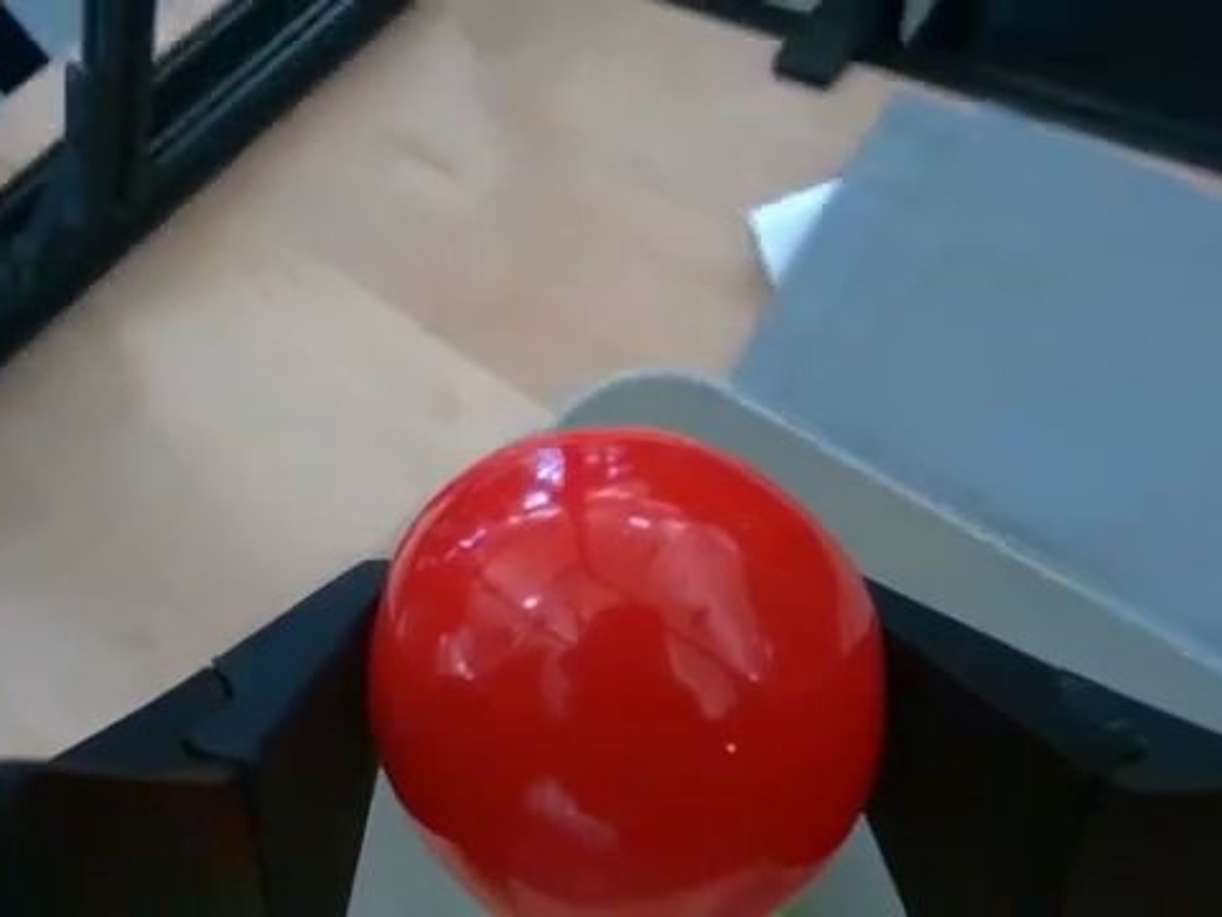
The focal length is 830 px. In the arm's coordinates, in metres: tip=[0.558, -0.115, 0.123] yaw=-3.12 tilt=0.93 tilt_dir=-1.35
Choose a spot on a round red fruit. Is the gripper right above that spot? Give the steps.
Round red fruit: pixel (612, 666)
Spot straight below the gripper: (620, 610)
Gap right in the picture ≈ 0.006 m
Gap up in the picture ≈ -0.018 m
Picture right, in the arm's axes = (cos(yaw), sin(yaw)) = (cos(-3.12), sin(-3.12)) = (-1.000, -0.022)
Picture up, in the arm's axes = (-sin(yaw), cos(yaw)) = (0.022, -1.000)
Move = gap right × picture right + gap up × picture up = 0.006 × (-1.000, -0.022) + (-0.018) × (0.022, -1.000) = (-0.006, 0.018) m
Target = tip + move = (0.558, -0.115) + (-0.006, 0.018) = (0.552, -0.097) m
Distance to move = √((-0.006)² + 0.018²) = 0.019 m
Lined up (within 0.02 m)? 0.019 < 0.02, so yes
